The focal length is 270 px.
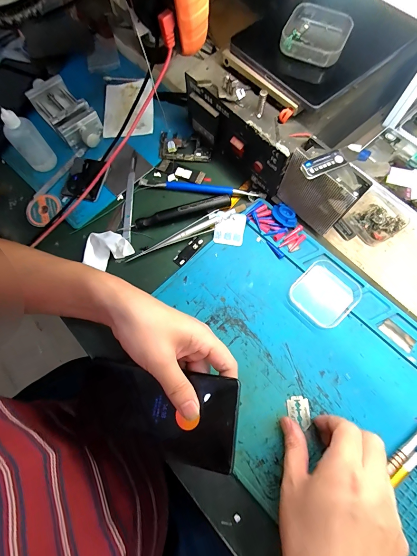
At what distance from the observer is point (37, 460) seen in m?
0.24

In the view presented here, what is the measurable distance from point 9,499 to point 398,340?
38.6 centimetres

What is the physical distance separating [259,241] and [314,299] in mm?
95

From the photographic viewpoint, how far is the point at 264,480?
0.26 metres

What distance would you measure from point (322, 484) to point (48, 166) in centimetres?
46.7

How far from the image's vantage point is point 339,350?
30.2 centimetres

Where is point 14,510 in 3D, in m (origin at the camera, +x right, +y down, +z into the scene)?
(-0.150, 0.179, 0.212)

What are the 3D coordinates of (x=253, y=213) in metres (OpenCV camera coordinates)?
(0.058, -0.082, 0.349)

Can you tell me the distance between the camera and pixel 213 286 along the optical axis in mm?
325

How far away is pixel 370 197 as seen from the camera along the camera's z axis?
0.35m

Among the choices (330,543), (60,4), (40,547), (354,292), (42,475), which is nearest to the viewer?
(330,543)

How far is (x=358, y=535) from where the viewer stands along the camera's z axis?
17.8 centimetres

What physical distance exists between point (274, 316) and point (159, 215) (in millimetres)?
185

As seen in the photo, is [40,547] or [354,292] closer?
[40,547]

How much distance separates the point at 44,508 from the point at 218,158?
16.41 inches

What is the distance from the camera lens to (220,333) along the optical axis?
0.31 meters

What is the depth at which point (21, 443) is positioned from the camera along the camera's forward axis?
250 millimetres

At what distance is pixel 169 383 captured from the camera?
234 mm

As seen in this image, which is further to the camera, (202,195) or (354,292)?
(202,195)

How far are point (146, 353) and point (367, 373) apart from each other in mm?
233

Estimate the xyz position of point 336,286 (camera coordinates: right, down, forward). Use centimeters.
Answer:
(14.7, 1.0, 31.5)

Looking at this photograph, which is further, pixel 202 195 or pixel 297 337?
pixel 202 195

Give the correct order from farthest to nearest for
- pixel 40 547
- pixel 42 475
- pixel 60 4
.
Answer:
pixel 60 4 > pixel 42 475 > pixel 40 547
